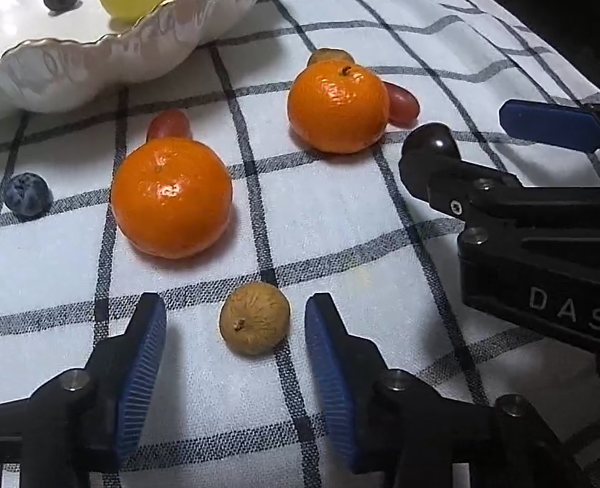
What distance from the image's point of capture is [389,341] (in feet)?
0.459

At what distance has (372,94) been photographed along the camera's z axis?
0.543 ft

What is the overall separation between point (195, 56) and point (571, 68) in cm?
26.6

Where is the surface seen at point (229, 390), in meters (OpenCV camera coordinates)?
(-0.022, 0.048, 0.126)

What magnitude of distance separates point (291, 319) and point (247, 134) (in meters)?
0.094

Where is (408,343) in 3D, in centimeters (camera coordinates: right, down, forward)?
(3.9, 3.6, 14.0)

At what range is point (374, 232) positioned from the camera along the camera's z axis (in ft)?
0.537

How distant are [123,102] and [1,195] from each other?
0.273 ft

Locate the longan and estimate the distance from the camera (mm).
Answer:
[253, 317], 122 mm

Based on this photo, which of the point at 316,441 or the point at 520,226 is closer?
the point at 520,226

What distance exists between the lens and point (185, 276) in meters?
0.147

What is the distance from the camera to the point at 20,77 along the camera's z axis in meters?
0.122

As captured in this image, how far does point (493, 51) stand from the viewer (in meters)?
0.217

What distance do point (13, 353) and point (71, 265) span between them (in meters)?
0.043

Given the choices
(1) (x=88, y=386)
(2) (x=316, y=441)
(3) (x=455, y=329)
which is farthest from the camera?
(3) (x=455, y=329)

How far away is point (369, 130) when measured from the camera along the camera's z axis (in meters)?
0.170

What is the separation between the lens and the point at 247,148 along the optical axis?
0.184 metres

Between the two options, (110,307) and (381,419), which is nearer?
(381,419)
